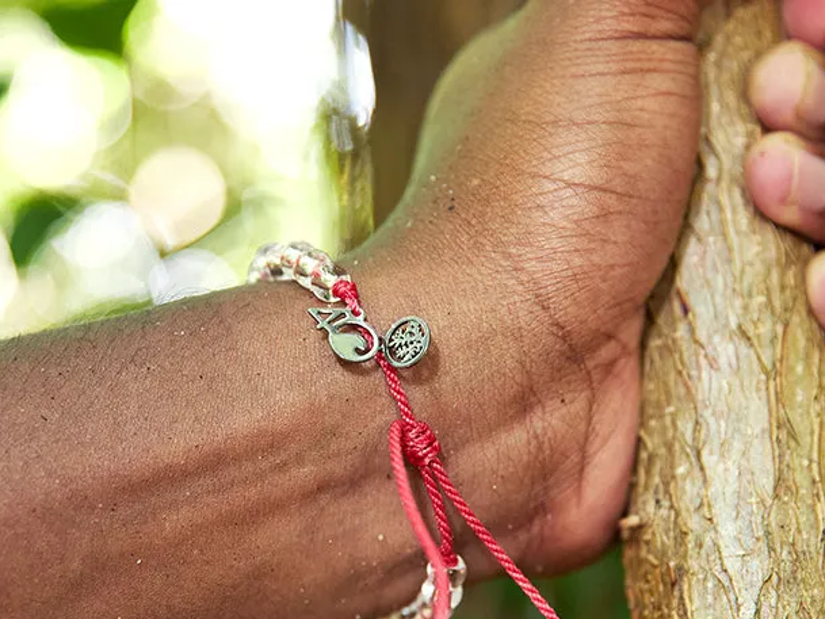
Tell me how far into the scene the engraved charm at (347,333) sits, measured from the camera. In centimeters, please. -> about 27.8 cm
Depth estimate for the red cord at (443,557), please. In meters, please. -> about 0.282 m
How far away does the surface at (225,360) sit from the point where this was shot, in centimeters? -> about 27.5 cm
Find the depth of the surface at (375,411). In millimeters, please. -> about 279 mm
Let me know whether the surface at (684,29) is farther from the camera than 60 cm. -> no
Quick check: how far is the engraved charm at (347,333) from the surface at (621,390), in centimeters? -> about 5.6 cm
